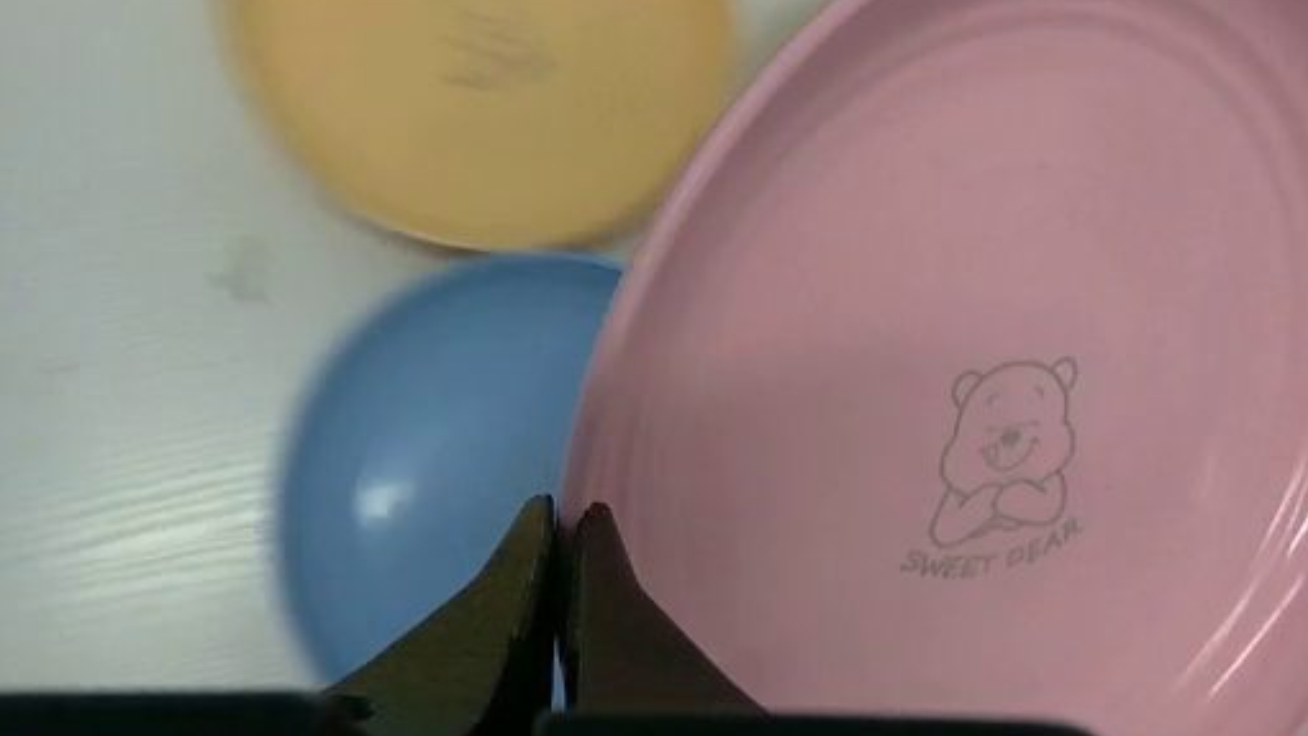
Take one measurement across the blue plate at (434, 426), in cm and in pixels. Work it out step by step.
Actual size ≈ 16.7 cm
Opposite edges: (283, 588), (601, 260)
Apparent size = √((601 − 283)² + (588 − 260)²) = 457 px
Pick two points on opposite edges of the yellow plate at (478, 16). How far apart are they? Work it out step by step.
Actual size ≈ 19.8 cm
Opposite edges: (229, 14), (729, 14)
Apparent size = 729 − 229 = 500 px
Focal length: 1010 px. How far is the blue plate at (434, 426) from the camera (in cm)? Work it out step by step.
Distance from the camera = focal length × actual size / apparent size = 1010 × 16.7 / 457 = 36.9 cm
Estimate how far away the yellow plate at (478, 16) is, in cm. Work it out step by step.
Distance from the camera = focal length × actual size / apparent size = 1010 × 19.8 / 500 = 40.0 cm
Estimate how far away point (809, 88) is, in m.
0.141
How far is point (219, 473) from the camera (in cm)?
36.6
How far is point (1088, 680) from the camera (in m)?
0.207
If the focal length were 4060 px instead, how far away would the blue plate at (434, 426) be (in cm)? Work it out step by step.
Distance from the camera = focal length × actual size / apparent size = 4060 × 16.7 / 457 = 148.4 cm
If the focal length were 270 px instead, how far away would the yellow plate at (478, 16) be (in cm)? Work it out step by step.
Distance from the camera = focal length × actual size / apparent size = 270 × 19.8 / 500 = 10.7 cm
